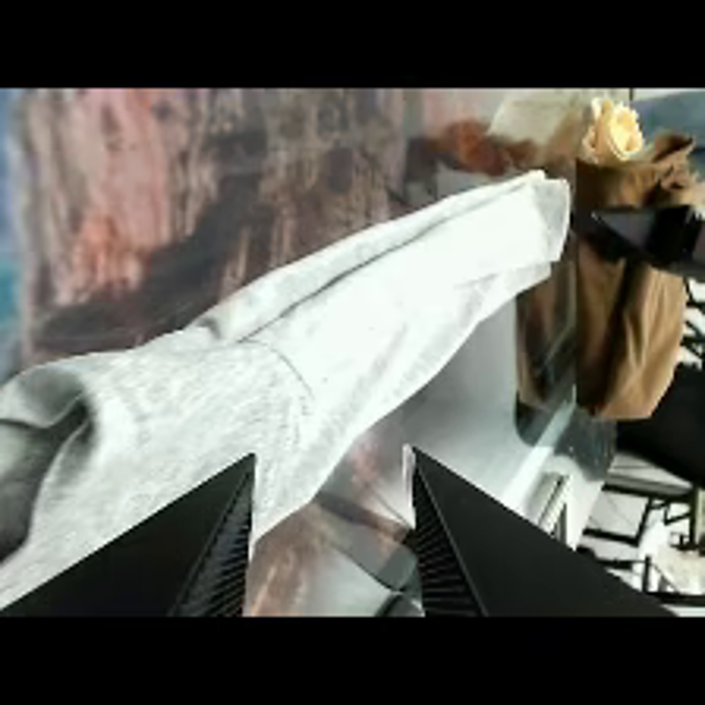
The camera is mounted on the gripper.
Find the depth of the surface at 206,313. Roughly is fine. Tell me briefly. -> The surface at 206,313 sits 34 cm from the camera.
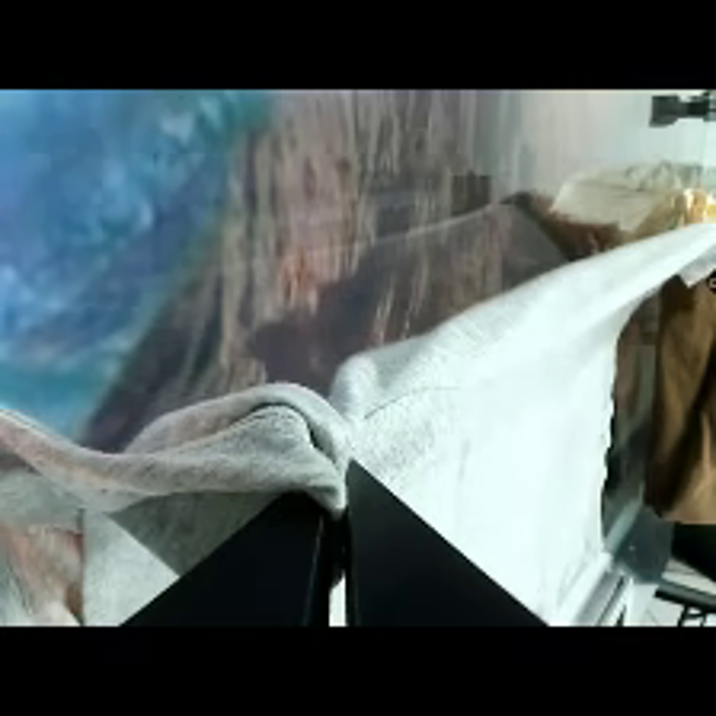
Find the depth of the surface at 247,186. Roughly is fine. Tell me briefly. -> The surface at 247,186 sits 29 cm from the camera.
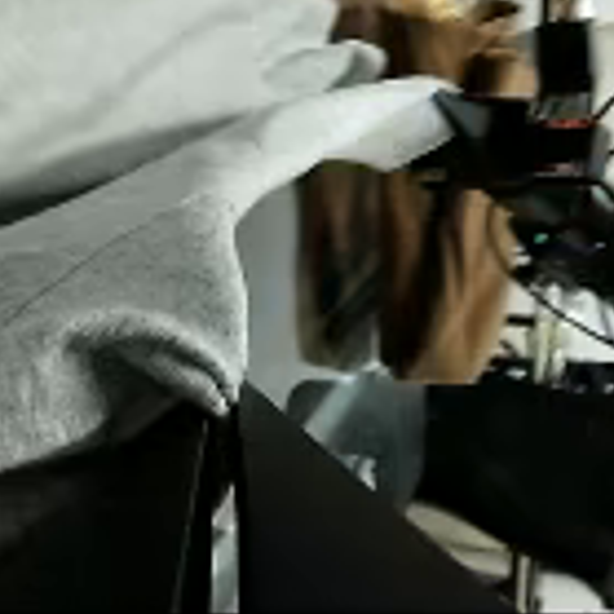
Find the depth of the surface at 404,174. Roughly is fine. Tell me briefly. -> The surface at 404,174 sits 92 cm from the camera.
